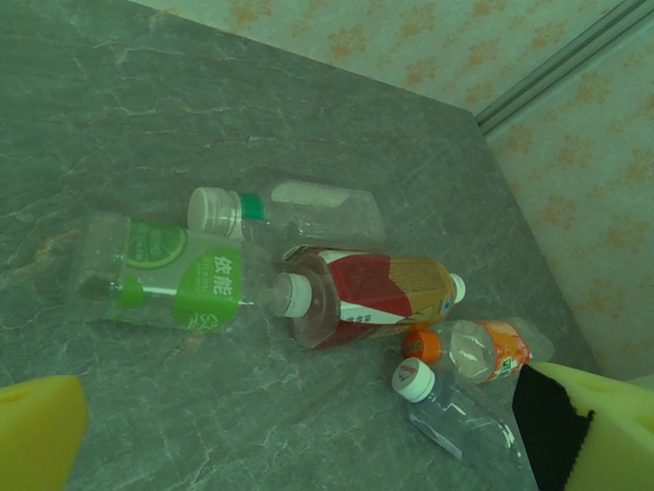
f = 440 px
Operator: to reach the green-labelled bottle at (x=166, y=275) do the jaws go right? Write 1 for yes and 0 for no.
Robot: 0
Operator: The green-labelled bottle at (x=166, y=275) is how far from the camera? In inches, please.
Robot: The green-labelled bottle at (x=166, y=275) has a depth from the camera of 10.1 inches.
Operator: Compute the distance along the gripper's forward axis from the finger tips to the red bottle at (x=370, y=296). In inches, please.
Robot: Along the tool axis, the red bottle at (x=370, y=296) sits beyond the tool tip by 7.8 inches.
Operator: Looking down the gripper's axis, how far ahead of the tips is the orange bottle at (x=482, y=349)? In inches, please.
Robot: The approach depth from the fingertips to the orange bottle at (x=482, y=349) is about 9.3 inches.
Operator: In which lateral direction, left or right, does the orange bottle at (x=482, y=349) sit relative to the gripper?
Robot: Relative to the end effector, the orange bottle at (x=482, y=349) falls on the right.
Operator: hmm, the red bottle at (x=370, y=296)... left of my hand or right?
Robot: Relative to my fingers, the red bottle at (x=370, y=296) is on my right.
